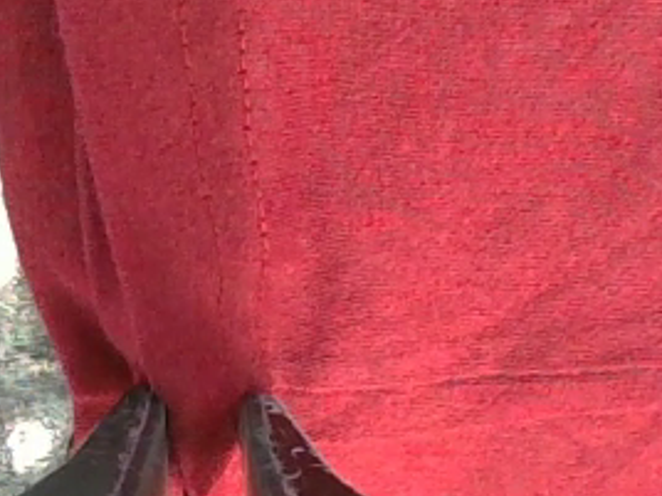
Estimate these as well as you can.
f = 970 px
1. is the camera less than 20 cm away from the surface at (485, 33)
Yes.
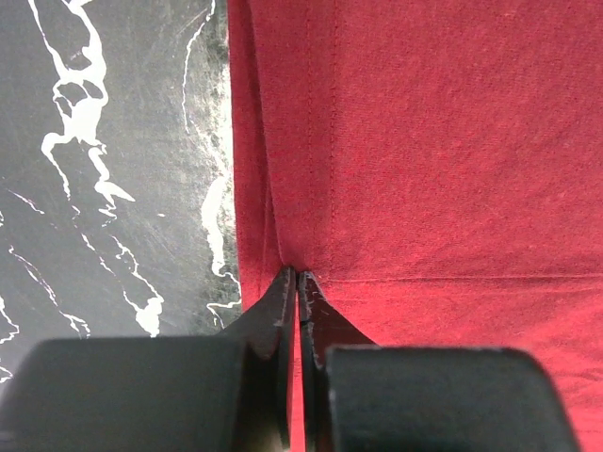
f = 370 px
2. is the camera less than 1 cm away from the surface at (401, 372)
No.
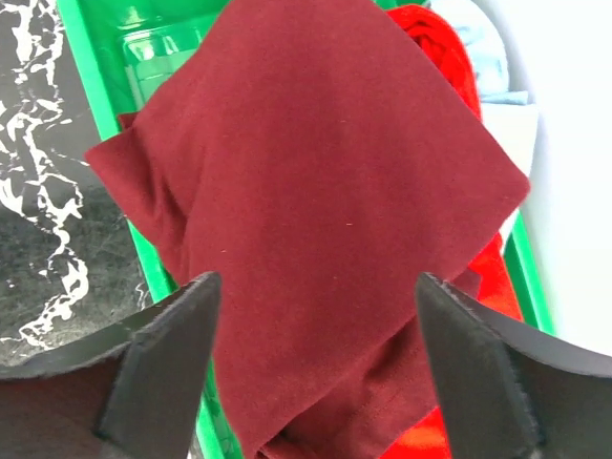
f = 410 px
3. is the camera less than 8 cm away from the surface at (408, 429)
No.
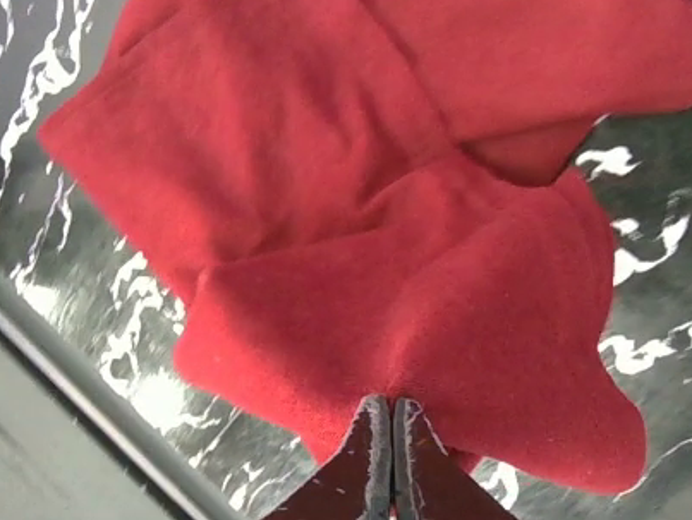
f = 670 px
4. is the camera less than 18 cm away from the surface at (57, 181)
No.
